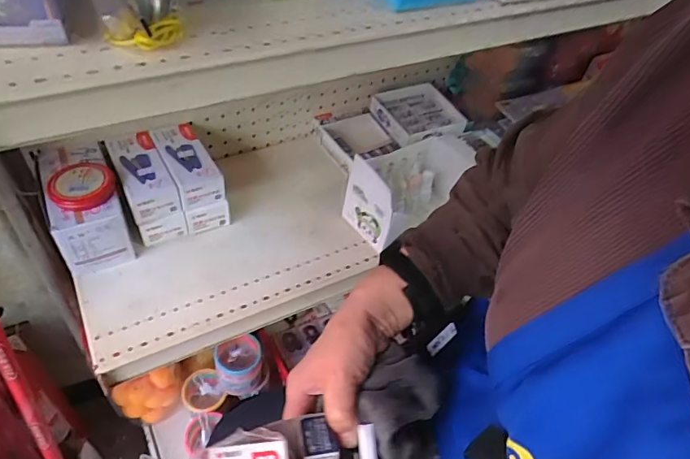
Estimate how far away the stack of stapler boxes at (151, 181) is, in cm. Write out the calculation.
Edge pixels: (129, 136), (169, 239)
True span ≈ 14.9 cm
Span in pixels = √((169 − 129)² + (239 − 136)²) = 110 px
Focal length ≈ 450 px
Distance = focal length × true span ÷ span in pixels = 450 × 14.9 ÷ 110 = 61.0 cm
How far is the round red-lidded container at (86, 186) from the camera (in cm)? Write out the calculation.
Edge pixels: (46, 187), (117, 187)
True span ≈ 8.7 cm
Span in pixels = 117 − 46 = 71 px
Distance = focal length × true span ÷ span in pixels = 450 × 8.7 ÷ 71 = 55.1 cm
